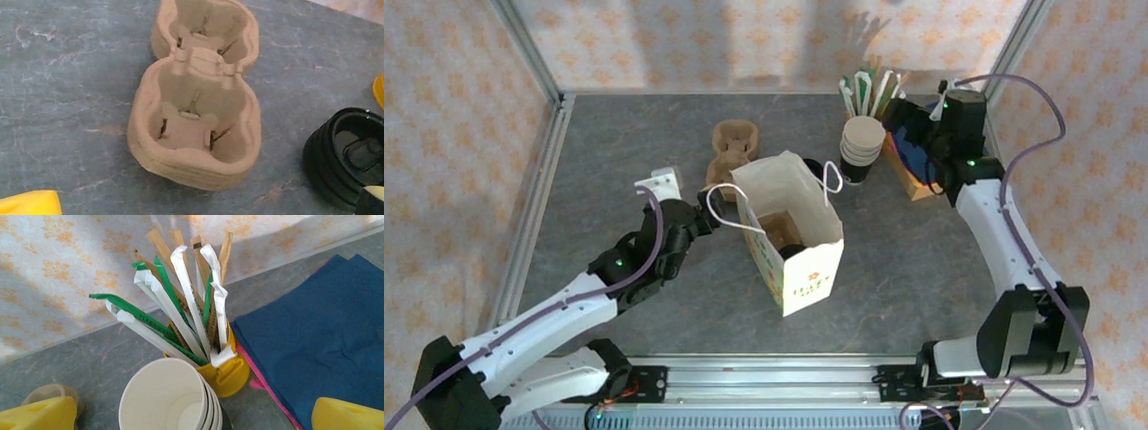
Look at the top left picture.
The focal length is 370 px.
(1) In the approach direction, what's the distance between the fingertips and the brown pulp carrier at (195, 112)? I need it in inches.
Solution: about 8.9 inches
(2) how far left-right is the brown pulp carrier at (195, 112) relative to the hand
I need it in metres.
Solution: left by 0.011 metres
